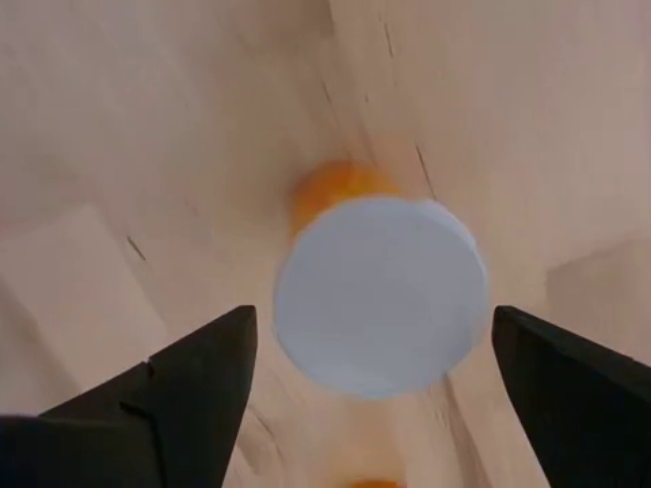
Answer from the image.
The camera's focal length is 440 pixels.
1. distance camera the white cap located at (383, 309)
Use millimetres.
approximately 91 millimetres
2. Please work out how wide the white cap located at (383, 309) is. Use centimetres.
approximately 4.3 centimetres
